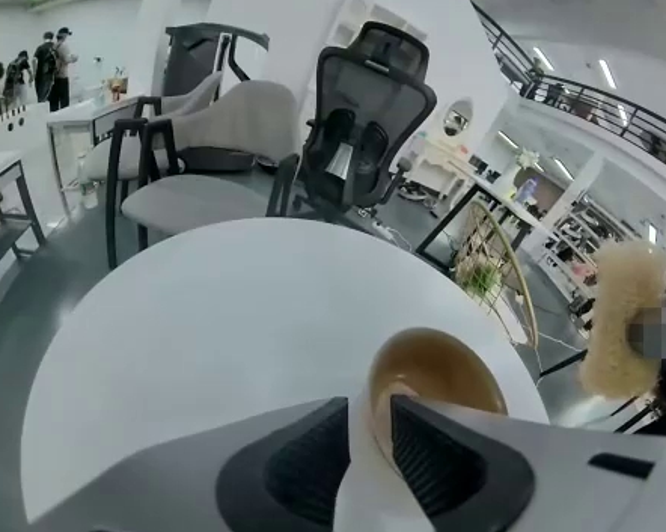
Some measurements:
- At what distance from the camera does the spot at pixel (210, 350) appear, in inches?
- Estimated at 6.2 inches.
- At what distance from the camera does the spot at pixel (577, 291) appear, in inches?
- Estimated at 96.2 inches.
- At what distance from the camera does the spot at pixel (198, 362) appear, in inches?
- Estimated at 5.8 inches.
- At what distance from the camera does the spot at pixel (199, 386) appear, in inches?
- Estimated at 5.4 inches.
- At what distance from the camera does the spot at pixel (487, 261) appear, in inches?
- Estimated at 26.8 inches.
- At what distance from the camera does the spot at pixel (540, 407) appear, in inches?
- Estimated at 7.2 inches.
